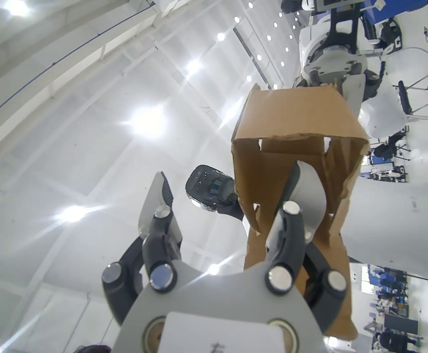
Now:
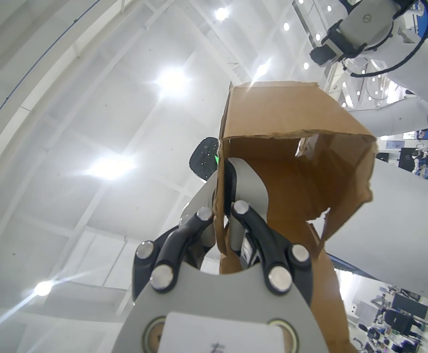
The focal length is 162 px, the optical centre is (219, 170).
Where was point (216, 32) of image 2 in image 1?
[189, 81]
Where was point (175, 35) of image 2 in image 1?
[150, 83]
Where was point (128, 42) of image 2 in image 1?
[105, 87]
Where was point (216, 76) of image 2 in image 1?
[189, 118]
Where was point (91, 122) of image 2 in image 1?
[58, 161]
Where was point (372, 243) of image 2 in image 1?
[344, 229]
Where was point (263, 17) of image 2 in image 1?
[226, 73]
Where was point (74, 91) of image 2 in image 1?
[43, 129]
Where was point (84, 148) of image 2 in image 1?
[47, 189]
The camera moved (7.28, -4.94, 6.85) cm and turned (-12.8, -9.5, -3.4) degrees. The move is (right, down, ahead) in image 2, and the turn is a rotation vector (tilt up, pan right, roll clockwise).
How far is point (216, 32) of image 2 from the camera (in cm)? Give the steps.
Match in image 1: (189, 81)
Lens distortion: too large to triangulate
Depth by eye ≈ 373.2 cm
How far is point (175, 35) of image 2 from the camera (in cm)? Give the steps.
Match in image 1: (150, 83)
Lens distortion: too large to triangulate
Depth by eye ≈ 350.1 cm
